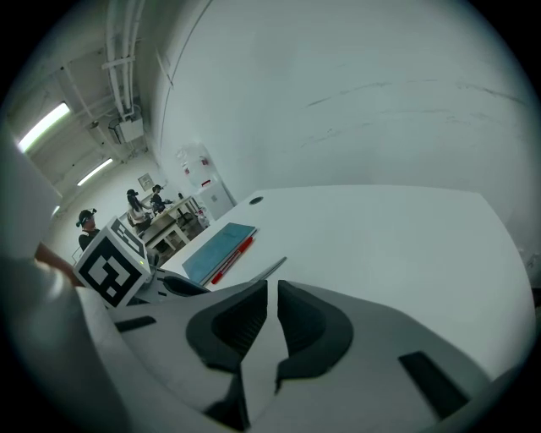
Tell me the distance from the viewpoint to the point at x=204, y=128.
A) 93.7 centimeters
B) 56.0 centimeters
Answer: A
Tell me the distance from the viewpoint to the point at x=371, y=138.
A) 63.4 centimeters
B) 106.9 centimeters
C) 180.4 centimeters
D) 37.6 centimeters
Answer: D
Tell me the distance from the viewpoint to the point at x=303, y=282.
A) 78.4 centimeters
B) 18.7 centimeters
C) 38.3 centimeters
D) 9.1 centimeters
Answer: B
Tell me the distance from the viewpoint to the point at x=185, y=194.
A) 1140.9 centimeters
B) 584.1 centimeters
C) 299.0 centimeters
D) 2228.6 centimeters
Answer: C
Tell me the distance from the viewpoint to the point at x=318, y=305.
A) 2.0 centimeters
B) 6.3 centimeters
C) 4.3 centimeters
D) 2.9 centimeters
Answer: B
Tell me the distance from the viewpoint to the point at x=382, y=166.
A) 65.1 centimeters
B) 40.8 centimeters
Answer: B
